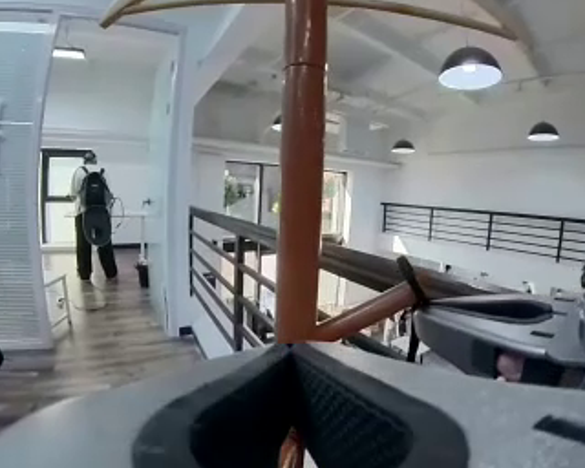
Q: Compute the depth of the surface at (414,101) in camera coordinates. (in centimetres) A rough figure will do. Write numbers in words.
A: Five hundred twenty centimetres
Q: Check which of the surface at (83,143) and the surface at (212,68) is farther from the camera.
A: The surface at (83,143)
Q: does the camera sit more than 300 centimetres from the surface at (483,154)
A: Yes
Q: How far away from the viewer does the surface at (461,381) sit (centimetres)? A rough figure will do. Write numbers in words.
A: Seven centimetres
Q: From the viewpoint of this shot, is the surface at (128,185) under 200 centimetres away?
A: No
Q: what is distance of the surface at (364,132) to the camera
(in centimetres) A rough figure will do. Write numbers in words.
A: Five hundred twenty-seven centimetres
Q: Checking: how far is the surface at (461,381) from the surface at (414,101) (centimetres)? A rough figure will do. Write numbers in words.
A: Six hundred thirty-eight centimetres
